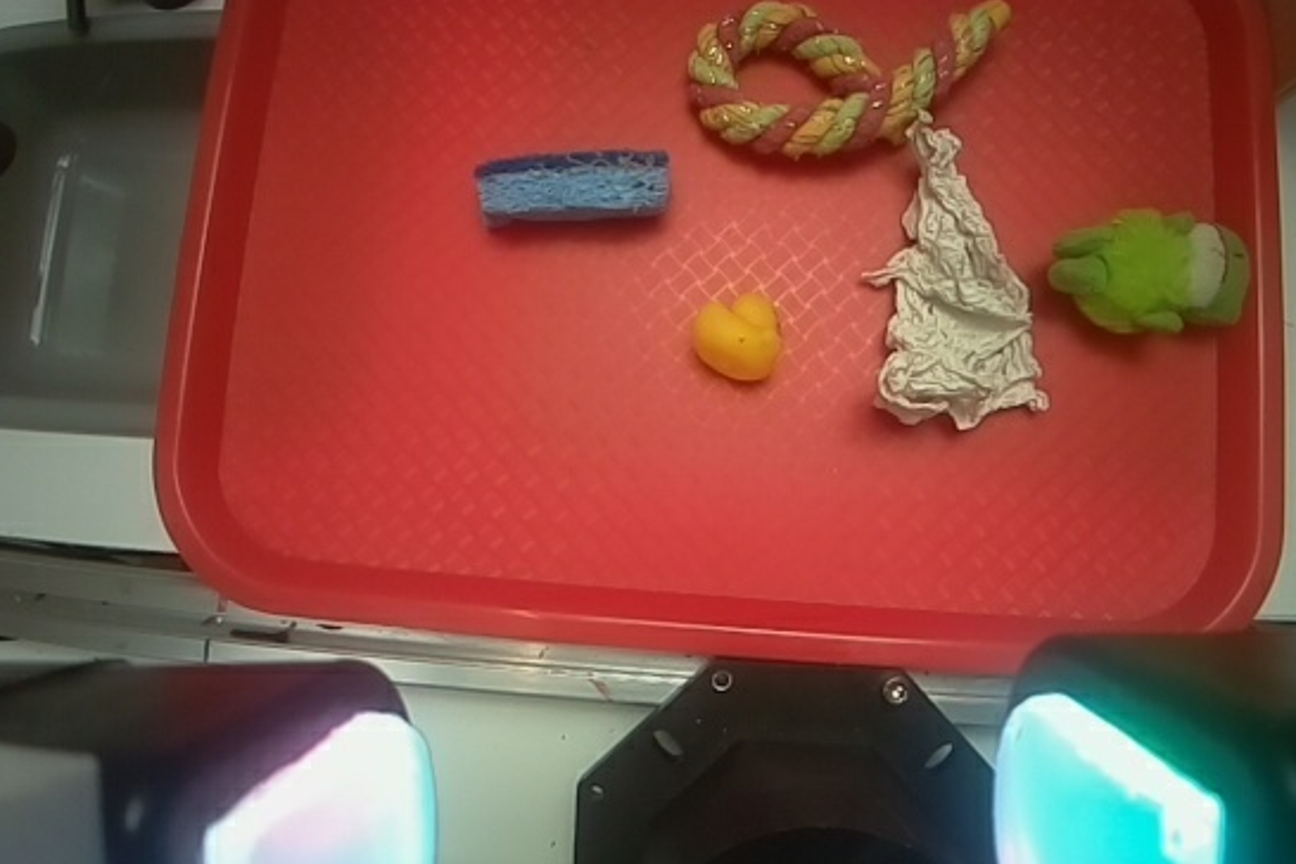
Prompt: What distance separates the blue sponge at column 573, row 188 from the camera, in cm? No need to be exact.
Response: 28 cm

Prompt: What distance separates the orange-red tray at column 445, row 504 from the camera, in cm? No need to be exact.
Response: 29 cm

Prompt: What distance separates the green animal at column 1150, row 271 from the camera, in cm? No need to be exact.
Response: 27 cm

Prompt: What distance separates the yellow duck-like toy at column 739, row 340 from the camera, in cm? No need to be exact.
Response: 28 cm

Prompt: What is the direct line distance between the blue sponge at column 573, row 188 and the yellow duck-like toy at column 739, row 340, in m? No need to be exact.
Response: 0.08 m

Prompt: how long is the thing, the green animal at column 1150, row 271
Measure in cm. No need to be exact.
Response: 7 cm

